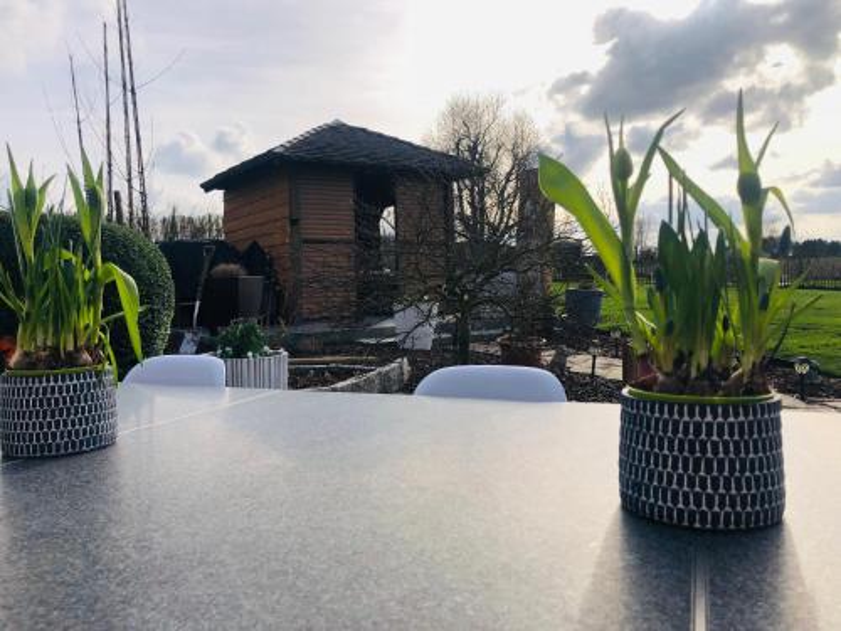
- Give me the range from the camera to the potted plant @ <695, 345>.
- The depth is 935 mm.
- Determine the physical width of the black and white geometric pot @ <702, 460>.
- Close to 139 mm.
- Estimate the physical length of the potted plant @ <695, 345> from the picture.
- Probably 342 mm.
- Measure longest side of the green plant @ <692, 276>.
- close to 261 mm
